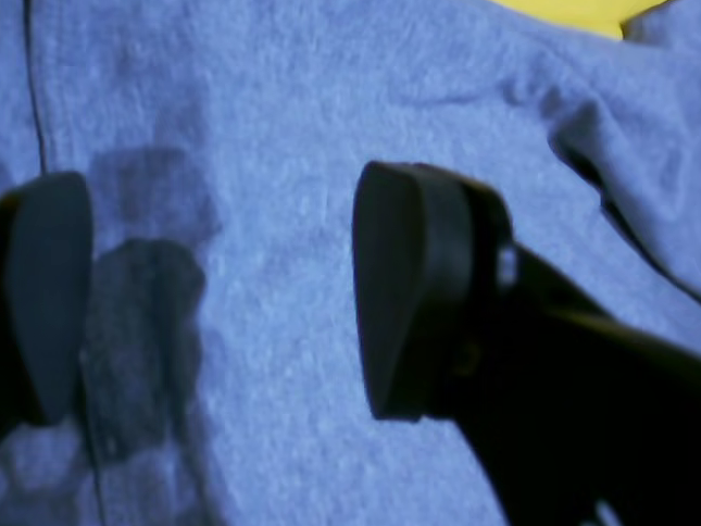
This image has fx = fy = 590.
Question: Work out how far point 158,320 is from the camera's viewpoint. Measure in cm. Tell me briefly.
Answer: In camera coordinates, point 158,320 has a depth of 16.1 cm.

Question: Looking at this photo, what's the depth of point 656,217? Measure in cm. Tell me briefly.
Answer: The picture puts point 656,217 at a depth of 34.0 cm.

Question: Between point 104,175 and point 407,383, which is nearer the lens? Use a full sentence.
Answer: When point 407,383 and point 104,175 are compared by distance to the camera, the closer is point 407,383.

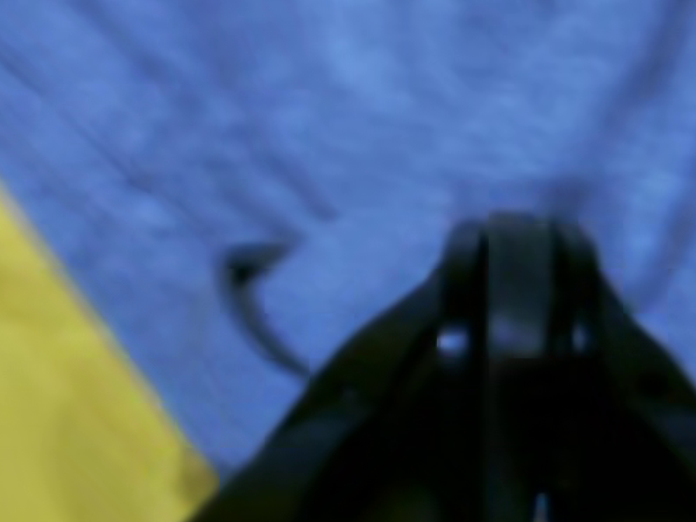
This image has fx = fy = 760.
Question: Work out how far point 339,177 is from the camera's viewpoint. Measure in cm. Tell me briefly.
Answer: In camera coordinates, point 339,177 has a depth of 21.0 cm.

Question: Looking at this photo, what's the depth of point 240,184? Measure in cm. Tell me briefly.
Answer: The picture puts point 240,184 at a depth of 22.0 cm.

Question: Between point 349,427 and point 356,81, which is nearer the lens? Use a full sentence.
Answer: When point 356,81 and point 349,427 are compared by distance to the camera, the closer is point 349,427.

